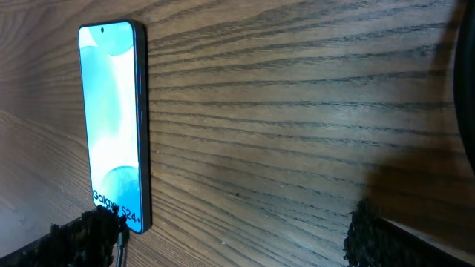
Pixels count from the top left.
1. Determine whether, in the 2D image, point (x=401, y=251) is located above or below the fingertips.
below
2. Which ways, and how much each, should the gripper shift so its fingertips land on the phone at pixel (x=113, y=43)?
left: 0.085 meters, up: 0.059 meters, forward: 0.103 meters
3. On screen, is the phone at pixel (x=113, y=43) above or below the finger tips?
above
